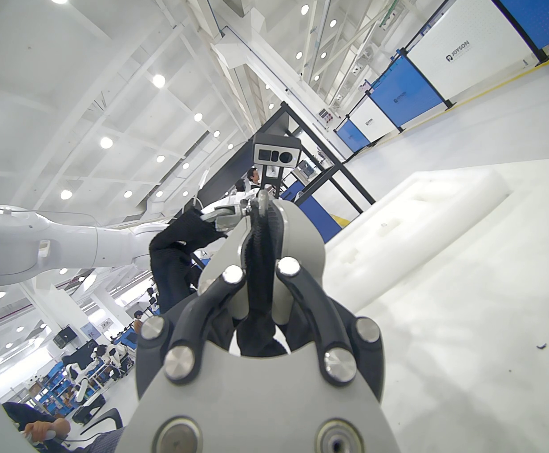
- Is the camera more than 70 cm away from the spot at pixel (386, 242)? (Y/N)
- N
- For this image, is the camera closer to the spot at pixel (65, 304) or not, when compared with the spot at pixel (454, 86)? (Y/N)
- N
- Compare the depth of the spot at pixel (400, 74) and the spot at pixel (127, 34); which is closer to the camera?
- The spot at pixel (127, 34)
- How far from the camera would you say the spot at pixel (262, 27) is?
- ~380 cm
- Can you estimate how far the spot at pixel (127, 34) is from the spot at pixel (400, 74)?
- ~414 cm
